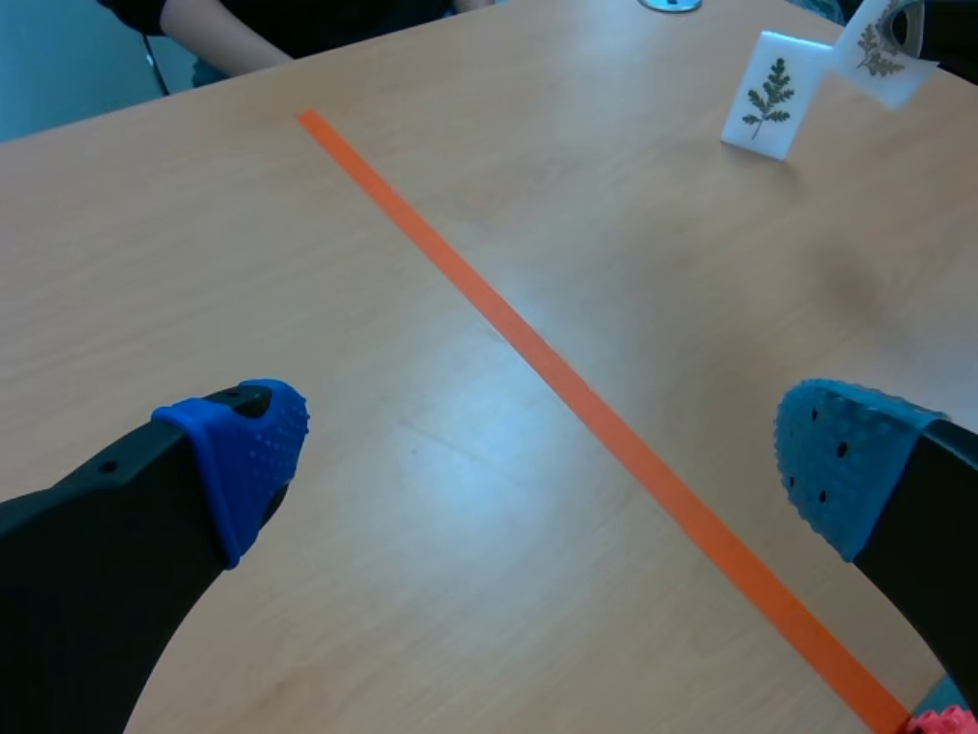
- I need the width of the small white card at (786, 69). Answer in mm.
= 57
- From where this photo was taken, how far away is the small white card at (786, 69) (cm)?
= 47.3
